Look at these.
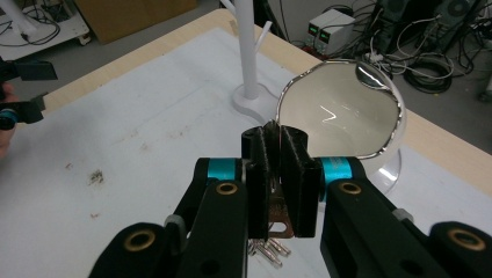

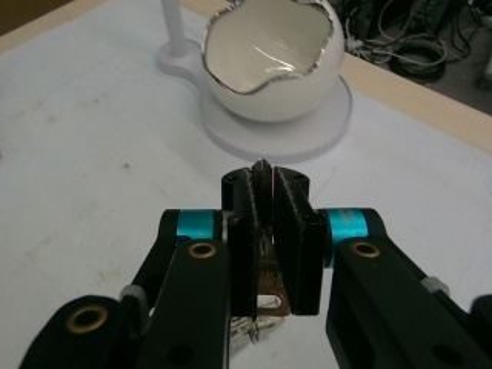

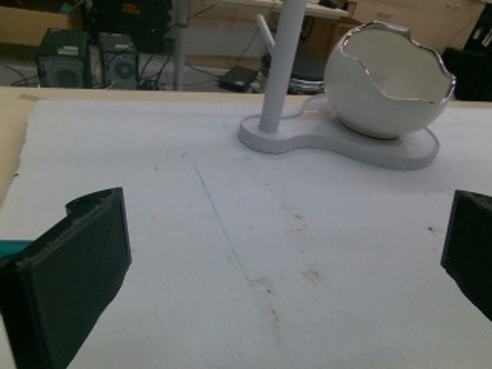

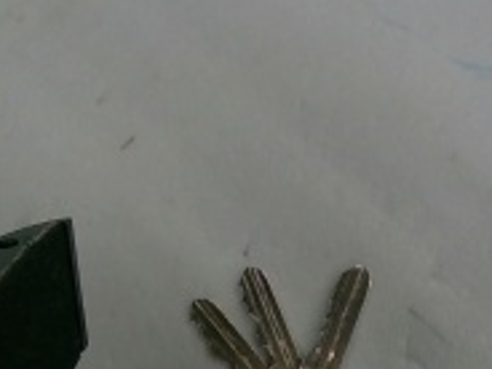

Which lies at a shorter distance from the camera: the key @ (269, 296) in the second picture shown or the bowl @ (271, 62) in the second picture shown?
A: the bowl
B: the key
B

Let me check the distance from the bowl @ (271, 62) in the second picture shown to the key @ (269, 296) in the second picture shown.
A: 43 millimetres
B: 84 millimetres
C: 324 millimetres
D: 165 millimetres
C

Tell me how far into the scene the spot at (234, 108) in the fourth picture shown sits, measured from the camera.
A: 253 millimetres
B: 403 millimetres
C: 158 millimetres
C

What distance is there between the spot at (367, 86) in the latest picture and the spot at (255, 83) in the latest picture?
31 millimetres.

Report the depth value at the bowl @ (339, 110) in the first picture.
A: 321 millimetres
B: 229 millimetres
A

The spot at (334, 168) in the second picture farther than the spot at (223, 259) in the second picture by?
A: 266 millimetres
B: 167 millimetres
A

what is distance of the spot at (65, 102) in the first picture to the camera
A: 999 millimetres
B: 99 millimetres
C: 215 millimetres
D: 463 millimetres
D

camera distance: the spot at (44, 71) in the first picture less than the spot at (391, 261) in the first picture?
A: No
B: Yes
A

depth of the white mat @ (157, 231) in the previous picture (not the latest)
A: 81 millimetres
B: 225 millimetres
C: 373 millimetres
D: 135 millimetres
B

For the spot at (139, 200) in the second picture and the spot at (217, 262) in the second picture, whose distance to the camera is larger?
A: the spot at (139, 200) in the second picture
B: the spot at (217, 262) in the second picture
A

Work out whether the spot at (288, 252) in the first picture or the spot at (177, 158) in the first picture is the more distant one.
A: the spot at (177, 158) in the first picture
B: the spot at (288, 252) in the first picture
A

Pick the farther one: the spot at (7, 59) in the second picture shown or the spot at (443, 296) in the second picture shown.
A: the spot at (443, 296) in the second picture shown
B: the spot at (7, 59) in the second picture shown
B

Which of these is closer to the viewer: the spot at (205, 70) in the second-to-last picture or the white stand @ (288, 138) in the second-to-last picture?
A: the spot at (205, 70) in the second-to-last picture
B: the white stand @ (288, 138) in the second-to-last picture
B

